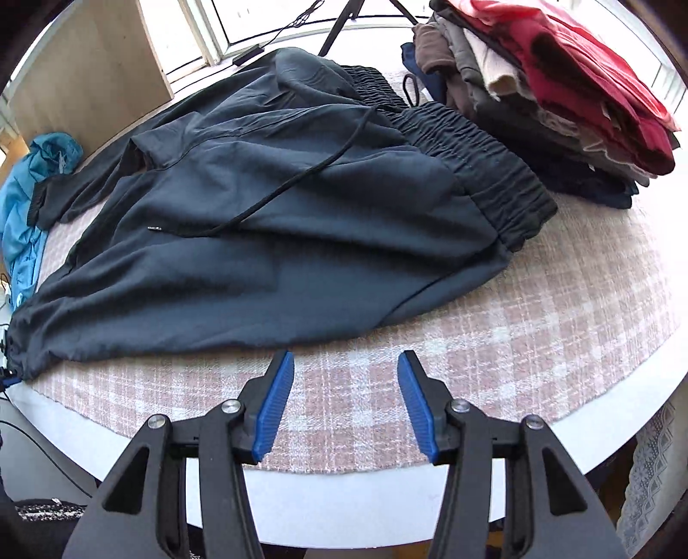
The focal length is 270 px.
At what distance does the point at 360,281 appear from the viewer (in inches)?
6.37

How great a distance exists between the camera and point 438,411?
71mm

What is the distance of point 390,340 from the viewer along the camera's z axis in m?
0.16

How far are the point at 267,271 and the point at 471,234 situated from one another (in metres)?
0.13

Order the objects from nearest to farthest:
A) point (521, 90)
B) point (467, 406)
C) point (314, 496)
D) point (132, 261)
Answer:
point (467, 406) < point (521, 90) < point (314, 496) < point (132, 261)

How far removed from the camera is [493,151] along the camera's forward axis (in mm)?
135

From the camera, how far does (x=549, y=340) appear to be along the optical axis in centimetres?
14.6

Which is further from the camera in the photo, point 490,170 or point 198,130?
point 198,130

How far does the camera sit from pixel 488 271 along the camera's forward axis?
152 millimetres

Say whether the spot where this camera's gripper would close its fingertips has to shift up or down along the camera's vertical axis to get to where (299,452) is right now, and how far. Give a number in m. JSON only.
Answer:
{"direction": "down", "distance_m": 0.071}

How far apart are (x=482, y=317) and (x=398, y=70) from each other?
1.113ft

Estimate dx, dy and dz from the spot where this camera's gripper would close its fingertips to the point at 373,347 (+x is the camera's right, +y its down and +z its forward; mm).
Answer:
(15, 2, 32)

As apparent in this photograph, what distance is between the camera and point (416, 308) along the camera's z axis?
0.511ft

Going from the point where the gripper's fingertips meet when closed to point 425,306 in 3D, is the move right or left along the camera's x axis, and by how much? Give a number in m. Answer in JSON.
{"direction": "right", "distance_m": 0.046}

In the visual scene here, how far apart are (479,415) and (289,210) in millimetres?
153

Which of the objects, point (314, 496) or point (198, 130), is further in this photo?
point (198, 130)

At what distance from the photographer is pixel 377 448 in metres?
0.14

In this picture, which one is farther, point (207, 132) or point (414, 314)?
point (207, 132)

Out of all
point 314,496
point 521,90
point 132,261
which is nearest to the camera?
point 521,90

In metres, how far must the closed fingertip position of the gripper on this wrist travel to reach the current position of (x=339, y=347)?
0.04

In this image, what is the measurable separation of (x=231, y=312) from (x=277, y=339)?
38mm

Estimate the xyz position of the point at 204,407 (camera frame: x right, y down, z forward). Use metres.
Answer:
(-0.105, 0.089, 0.159)

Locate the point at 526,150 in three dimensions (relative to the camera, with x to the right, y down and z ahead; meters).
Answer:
(0.135, -0.101, 0.146)

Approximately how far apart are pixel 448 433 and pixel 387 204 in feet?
0.42

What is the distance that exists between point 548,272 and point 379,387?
0.506 feet

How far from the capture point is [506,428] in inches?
2.49

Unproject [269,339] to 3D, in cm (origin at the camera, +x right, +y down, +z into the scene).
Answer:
(-4.9, 3.3, 15.9)
